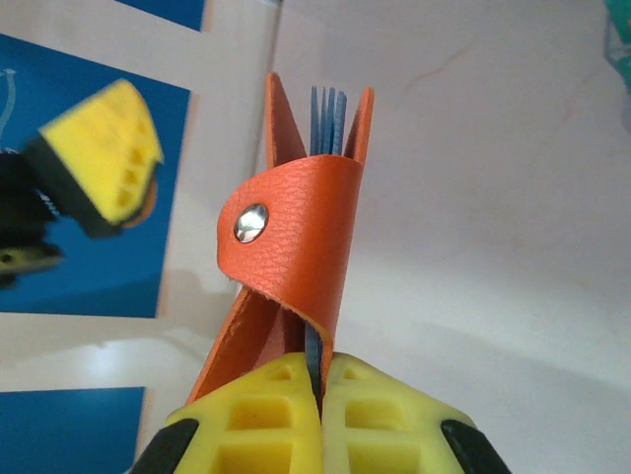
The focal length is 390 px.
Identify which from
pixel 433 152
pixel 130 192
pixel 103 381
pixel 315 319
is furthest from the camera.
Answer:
pixel 103 381

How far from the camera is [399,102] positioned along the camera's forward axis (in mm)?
361

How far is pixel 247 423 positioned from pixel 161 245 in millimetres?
666

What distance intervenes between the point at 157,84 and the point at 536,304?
67.2cm

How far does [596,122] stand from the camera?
206 mm

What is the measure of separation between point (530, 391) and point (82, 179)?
264mm

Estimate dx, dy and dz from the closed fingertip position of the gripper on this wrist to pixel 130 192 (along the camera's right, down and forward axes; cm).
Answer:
(-9.2, -5.6, 9.7)

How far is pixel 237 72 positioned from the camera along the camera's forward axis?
734 millimetres

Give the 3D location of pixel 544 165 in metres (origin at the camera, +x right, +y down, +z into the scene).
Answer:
(0.138, -0.043, 0.229)

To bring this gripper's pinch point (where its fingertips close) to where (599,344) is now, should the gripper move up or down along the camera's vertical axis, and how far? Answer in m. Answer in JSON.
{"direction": "down", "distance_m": 0.019}

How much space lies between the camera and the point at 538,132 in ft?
0.770

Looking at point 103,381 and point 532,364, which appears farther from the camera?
point 103,381

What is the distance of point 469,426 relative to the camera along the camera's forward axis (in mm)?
62

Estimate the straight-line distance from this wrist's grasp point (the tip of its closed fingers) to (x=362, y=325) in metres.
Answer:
0.278

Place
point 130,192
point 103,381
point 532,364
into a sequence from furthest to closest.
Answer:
point 103,381 > point 532,364 > point 130,192

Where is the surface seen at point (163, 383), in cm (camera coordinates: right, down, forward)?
(-27.4, 26.6, 70.1)

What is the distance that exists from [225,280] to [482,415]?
1.890ft

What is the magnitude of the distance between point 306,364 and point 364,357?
0.938 ft

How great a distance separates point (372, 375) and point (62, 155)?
0.188 meters

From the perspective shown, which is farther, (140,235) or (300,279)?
(140,235)

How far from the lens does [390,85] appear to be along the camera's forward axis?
0.377 meters

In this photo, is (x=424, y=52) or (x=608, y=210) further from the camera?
(x=424, y=52)

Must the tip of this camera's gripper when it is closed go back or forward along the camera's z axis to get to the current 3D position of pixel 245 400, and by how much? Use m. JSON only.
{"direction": "back", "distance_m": 0.022}

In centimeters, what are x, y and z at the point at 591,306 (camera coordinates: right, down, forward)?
(14.2, 3.6, 19.6)

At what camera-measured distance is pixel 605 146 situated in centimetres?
20.1

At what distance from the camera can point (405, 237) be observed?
0.328 m

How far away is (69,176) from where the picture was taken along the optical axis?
0.623ft
